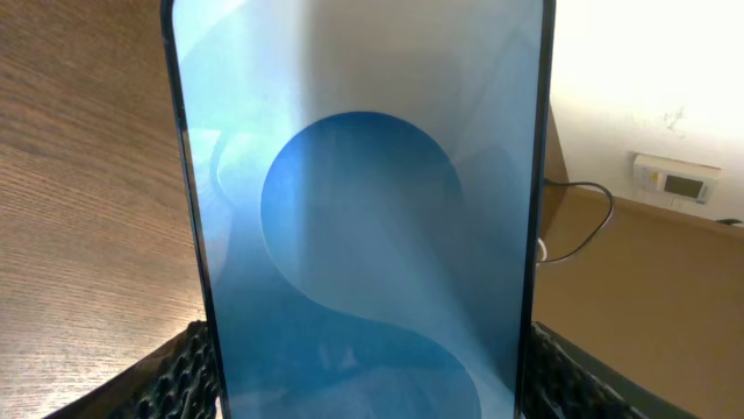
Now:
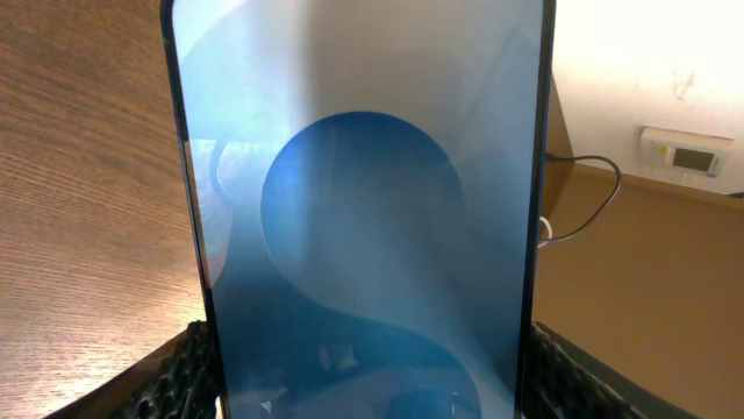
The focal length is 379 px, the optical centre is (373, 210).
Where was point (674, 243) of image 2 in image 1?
[665, 267]
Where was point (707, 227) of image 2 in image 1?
[697, 252]
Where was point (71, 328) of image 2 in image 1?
[87, 342]
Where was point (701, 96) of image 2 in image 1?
[690, 127]
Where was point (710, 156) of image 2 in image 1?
[700, 184]
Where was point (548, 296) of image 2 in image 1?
[542, 315]
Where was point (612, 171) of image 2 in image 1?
[605, 197]
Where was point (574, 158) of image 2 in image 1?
[569, 184]
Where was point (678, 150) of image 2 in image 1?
[669, 177]
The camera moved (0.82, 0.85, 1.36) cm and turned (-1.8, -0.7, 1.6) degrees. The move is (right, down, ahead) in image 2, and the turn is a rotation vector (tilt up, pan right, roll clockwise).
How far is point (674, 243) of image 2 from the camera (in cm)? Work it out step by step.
Match in image 1: (665, 267)
Lens distortion: small
Corrected for the turn = (665, 267) rotated by (1.8, 0.7, -1.6) degrees = (673, 247)
Disparity in y = 247 - 243 = 4 px, too small to triangulate
Estimated depth ≈ 75.5 cm
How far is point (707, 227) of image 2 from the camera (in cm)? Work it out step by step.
Match in image 1: (697, 252)
Lens distortion: small
Corrected for the turn = (697, 252) rotated by (1.8, 0.7, -1.6) degrees = (705, 231)
Disparity in y = 231 - 227 = 4 px, too small to triangulate
Estimated depth ≈ 73.9 cm
